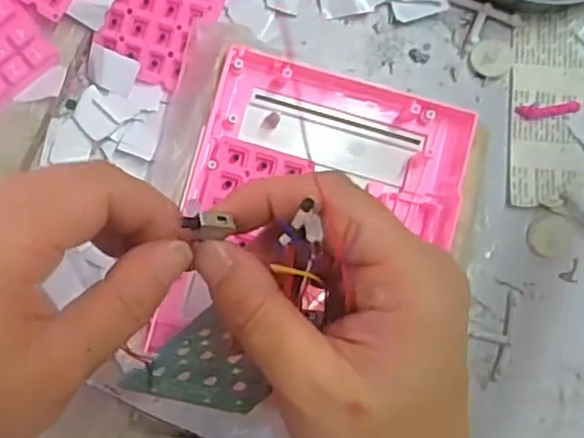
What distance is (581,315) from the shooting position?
403mm

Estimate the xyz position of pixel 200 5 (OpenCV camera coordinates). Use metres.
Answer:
(-0.051, -0.116, 0.352)

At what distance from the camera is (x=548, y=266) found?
0.401 meters

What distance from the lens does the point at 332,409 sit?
205 millimetres

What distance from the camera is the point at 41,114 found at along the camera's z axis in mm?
337

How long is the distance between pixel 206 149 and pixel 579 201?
0.218 m

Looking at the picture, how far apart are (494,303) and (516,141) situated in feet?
0.309

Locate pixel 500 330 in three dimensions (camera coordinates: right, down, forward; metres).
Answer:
(0.112, 0.062, 0.390)

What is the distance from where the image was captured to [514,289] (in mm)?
397

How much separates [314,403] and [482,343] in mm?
209

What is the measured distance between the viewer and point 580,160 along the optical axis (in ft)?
1.346

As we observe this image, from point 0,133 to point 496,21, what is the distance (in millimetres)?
290

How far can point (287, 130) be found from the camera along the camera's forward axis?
35.2 cm

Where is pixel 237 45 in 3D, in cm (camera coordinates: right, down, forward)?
(-3.0, -8.9, 33.7)

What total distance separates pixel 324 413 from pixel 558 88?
284 millimetres

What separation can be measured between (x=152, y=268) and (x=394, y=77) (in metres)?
0.238

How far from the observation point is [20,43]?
330mm

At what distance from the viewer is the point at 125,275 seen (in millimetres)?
200
